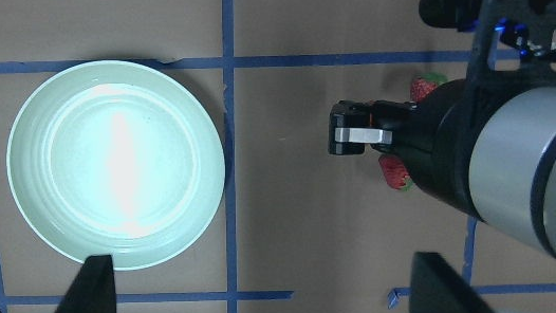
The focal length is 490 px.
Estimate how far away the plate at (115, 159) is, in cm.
44.1
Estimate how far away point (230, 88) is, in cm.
45.4
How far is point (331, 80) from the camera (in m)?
0.45
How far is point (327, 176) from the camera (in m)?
0.47
